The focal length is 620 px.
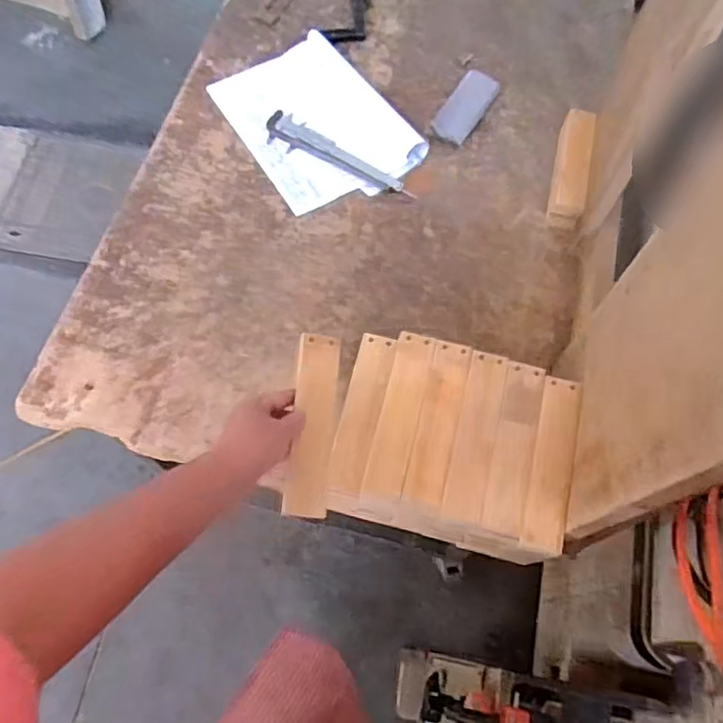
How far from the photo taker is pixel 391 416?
656 mm

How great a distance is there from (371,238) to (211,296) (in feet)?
0.808

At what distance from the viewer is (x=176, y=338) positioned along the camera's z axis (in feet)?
2.760

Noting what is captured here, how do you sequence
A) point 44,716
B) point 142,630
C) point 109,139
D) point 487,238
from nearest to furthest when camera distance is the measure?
point 487,238 < point 44,716 < point 142,630 < point 109,139

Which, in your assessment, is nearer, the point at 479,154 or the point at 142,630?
the point at 479,154

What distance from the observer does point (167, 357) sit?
84.1 centimetres

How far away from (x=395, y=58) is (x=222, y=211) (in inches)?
16.19

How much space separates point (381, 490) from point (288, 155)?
0.586m

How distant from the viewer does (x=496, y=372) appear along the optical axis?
2.224 ft

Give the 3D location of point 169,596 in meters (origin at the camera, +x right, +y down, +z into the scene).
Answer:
(-0.430, 0.527, 1.396)

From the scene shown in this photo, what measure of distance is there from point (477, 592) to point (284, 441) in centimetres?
86.7

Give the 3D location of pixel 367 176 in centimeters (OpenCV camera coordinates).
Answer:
(0.9, -28.6, 96.0)

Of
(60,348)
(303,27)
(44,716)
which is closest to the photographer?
(60,348)

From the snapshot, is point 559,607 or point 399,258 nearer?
point 399,258

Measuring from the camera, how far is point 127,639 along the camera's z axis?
52.50 inches

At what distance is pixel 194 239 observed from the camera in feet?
2.997

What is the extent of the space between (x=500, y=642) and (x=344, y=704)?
68.3 centimetres

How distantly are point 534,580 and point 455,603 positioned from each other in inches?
6.59

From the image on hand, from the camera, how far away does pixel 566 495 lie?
624 millimetres

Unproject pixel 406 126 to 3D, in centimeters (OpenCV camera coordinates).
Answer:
(7.0, -36.4, 96.7)

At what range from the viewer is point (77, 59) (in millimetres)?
2025

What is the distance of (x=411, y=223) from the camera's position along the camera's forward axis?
0.937 meters

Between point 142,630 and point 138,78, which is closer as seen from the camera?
point 142,630
